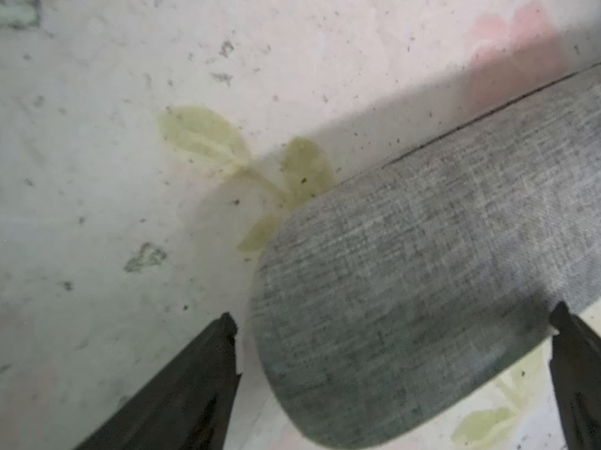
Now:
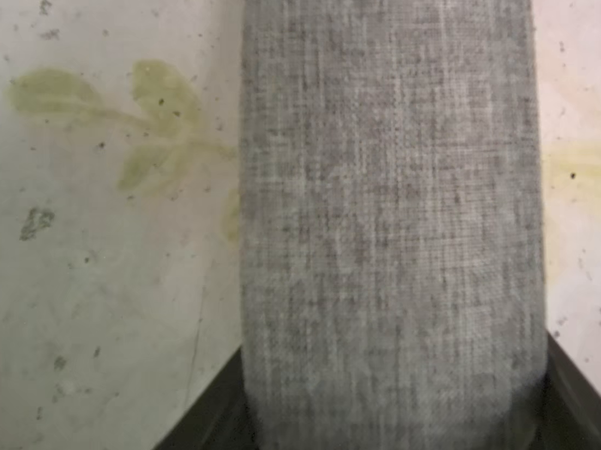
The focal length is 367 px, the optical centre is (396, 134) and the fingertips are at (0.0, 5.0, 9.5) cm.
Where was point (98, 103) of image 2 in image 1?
[247, 162]
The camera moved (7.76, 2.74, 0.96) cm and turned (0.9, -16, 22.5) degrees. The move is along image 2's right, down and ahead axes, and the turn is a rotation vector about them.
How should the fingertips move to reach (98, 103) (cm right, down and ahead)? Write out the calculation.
Match in image 1: (247, 162)
Lens distortion: small
With the camera's turn undone = (247, 162) rotated by (-0.9, 16, -22.5) degrees = (375, 198)
Disparity in x = 375 − 98 = 277 px
Pixels from centre = 375 − 396 = -21 px
Depth = (focal length × move right − pixels from centre × move ahead) / disparity = (367 × 7.76 − (-21) × 0.96) / 277 = (2847.92 − (-20.16)) / 277 = 2868.08 / 277 = 10.4 cm
Right of the camera = (x − centre x) × depth / focal length = (98 − 396) × 10.4 / 367 = -8.4 cm
Down from the camera = (y − centre y) × depth / focal length = (103 − 134) × 10.4 / 367 = -0.9 cm
Offset = (right, down, depth) − fingertips = (-8.4, -0.9, 10.4) − (0.0, 5.0, 9.5) = (-8.4, -5.9, 0.9) cm
Between the fingers? no
